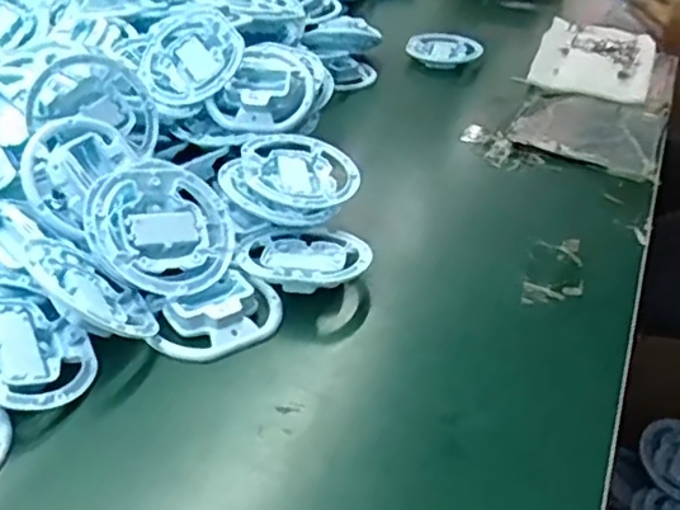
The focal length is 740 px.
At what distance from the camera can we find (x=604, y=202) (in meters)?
0.707

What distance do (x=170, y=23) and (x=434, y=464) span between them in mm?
530

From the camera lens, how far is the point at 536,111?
0.869 meters

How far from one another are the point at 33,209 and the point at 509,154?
1.582 ft

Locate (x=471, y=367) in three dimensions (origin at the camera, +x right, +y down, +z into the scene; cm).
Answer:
(9.2, 7.8, 51.9)

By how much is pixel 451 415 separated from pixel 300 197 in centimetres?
23.4

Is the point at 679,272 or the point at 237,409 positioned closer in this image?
the point at 237,409

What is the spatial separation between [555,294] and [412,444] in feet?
0.686

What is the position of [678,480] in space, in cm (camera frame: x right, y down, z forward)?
(39.5, 26.3, 87.2)

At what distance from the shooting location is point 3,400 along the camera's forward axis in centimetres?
45.0

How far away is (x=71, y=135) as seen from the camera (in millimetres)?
609

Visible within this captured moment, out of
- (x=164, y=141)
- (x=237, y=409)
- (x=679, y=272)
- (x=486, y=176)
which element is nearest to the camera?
(x=237, y=409)

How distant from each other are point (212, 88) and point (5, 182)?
0.706ft

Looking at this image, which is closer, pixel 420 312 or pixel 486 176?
pixel 420 312

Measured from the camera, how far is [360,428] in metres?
0.471

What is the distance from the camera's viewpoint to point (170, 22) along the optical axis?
75.6cm

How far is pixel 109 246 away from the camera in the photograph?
1.733ft

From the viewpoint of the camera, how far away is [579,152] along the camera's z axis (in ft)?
2.600

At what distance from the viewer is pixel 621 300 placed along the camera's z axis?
0.589 metres

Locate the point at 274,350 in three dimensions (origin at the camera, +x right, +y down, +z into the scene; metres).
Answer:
(-0.047, 0.069, 0.536)

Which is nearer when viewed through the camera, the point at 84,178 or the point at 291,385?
the point at 291,385

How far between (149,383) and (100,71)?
28.4 centimetres

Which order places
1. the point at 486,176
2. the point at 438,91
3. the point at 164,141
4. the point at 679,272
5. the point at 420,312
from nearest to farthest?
the point at 420,312, the point at 164,141, the point at 486,176, the point at 679,272, the point at 438,91
